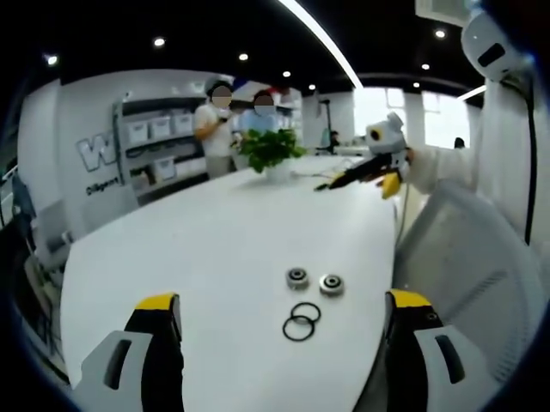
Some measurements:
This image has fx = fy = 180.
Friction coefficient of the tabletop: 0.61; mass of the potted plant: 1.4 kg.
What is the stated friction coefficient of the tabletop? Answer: The stated friction coefficient of the tabletop is 0.61.
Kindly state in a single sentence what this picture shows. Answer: The picture shows a white table in an indoor workspace with small round metal parts and black rings on it, robotic grippers nearby, and people in the background.
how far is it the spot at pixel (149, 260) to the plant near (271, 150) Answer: about 29 in
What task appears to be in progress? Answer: The grippers appear to be positioned to handle the small round parts and rings on the table.
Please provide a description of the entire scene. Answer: A long white table occupies most of the view, with two round metallic parts and two thin black rings lying on it between a pair of black, grey and yellow gripper parts. A leafy green plant stands farther along the table, and two people with obscured faces stand behind it near shelves holding white bins. Another robotic device with a dark gripper reaches over the right side of the table beneath a dark ceiling with bright lights.
